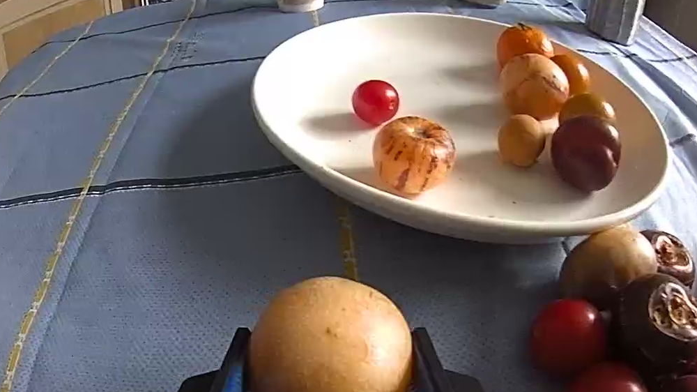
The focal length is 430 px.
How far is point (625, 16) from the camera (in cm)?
37.0
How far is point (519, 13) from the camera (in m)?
0.438
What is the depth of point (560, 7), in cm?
47.4
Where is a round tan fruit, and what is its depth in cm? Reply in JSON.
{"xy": [330, 368], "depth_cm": 9.6}
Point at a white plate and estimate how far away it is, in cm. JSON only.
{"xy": [476, 222], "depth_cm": 15.0}
